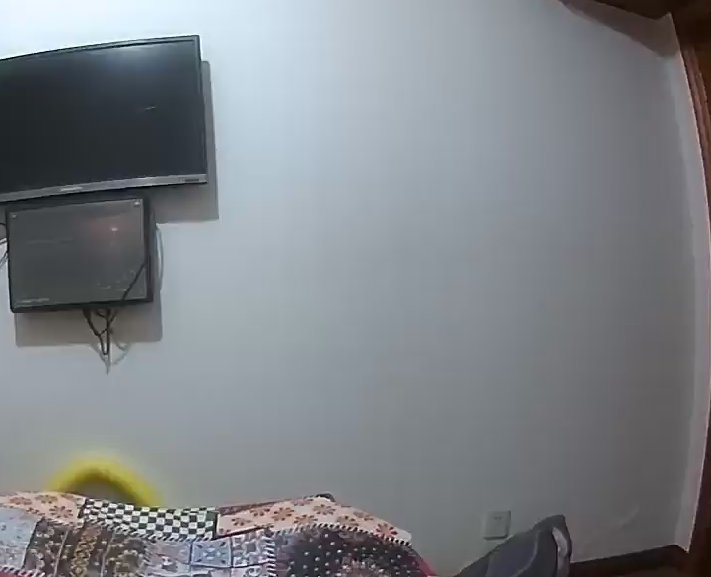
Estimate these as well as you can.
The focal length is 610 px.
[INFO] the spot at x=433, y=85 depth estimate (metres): 1.8
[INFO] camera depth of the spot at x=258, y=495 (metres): 1.6
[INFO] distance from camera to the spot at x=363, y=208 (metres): 1.7
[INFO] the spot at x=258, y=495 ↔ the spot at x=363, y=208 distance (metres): 0.9
